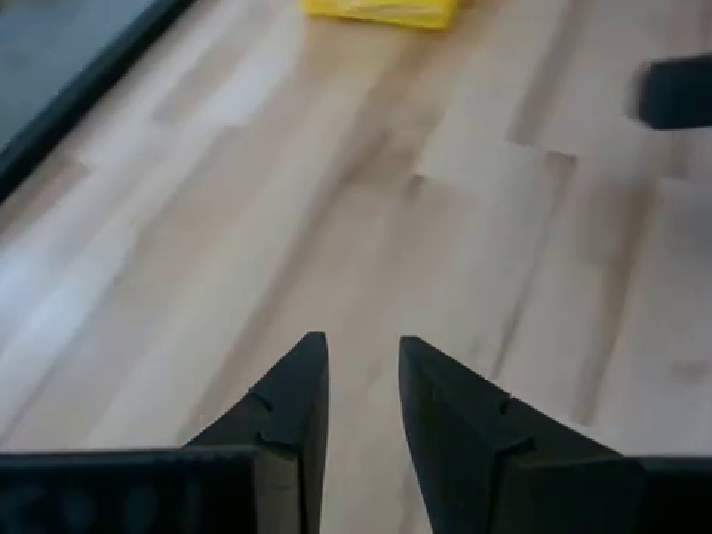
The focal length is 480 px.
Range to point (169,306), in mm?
That's 276 mm.

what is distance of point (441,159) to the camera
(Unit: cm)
30.8 cm.

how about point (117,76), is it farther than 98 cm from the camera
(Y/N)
N.

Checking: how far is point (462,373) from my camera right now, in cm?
Depth: 8.6 cm.

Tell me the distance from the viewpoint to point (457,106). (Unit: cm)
About 33.1 cm from the camera.

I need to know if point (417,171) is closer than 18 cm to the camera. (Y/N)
N.

